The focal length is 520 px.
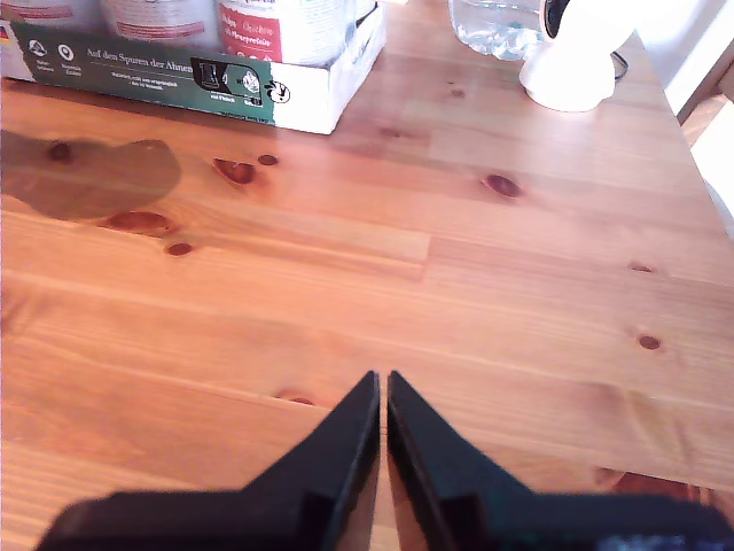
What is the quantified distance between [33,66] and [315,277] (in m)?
0.27

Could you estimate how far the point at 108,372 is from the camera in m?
0.24

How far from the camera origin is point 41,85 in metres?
0.38

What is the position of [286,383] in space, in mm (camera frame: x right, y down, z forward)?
(-41, 51, 243)

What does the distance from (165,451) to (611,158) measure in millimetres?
378

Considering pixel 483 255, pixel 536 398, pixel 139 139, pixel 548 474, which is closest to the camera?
pixel 548 474

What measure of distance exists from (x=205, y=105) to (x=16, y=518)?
28.5 centimetres

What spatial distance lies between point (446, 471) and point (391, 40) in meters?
0.50

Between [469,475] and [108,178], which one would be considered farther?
[108,178]

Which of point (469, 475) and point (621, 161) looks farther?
point (621, 161)

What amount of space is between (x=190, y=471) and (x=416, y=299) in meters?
0.14

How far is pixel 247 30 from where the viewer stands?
1.142 feet

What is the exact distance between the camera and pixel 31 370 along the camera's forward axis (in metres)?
0.23

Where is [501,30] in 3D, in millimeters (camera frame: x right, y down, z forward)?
(122, -235, 504)

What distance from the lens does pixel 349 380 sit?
24.9 cm

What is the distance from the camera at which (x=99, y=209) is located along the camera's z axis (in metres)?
0.30

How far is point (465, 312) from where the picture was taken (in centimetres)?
28.7

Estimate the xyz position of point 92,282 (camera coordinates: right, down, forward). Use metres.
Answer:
(-0.144, 0.004, 0.268)

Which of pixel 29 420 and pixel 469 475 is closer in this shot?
pixel 469 475

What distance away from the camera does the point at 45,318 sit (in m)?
0.25

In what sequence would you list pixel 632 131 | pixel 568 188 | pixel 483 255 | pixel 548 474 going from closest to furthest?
1. pixel 548 474
2. pixel 483 255
3. pixel 568 188
4. pixel 632 131

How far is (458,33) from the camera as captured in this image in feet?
1.75

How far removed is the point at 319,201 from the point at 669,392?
225 millimetres
